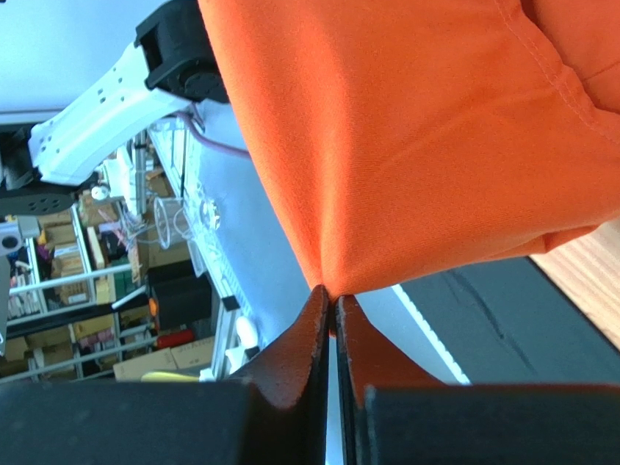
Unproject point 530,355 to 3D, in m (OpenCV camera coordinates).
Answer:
(0.149, 0.083, 0.309)

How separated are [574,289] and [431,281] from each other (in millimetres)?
124

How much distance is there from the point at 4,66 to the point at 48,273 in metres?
4.31

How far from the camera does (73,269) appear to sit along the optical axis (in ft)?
15.14

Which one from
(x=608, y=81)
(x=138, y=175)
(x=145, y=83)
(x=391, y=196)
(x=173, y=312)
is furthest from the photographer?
(x=173, y=312)

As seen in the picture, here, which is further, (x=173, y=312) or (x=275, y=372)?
(x=173, y=312)

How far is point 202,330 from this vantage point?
4672mm

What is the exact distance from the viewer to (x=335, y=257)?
137mm

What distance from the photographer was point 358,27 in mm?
176

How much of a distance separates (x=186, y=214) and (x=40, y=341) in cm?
439.5

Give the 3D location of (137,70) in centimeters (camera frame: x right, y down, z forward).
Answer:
(-16.2, -15.3, 45.6)

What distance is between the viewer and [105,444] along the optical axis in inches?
1.24

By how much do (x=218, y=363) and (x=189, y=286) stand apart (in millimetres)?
3257

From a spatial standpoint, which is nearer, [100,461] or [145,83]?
[100,461]

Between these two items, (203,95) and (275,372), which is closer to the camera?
(275,372)

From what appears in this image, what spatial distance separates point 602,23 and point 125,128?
17.22 inches

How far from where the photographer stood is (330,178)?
14.9 centimetres

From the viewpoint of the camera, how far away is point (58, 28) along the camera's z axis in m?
0.73

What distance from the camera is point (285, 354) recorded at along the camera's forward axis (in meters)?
0.09

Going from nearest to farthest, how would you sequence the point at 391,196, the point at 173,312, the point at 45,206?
the point at 391,196 < the point at 45,206 < the point at 173,312

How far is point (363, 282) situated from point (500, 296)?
0.22m

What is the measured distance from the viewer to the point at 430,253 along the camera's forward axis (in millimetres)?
145

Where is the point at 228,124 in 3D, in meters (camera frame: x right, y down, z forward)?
(-0.124, -0.165, 0.730)
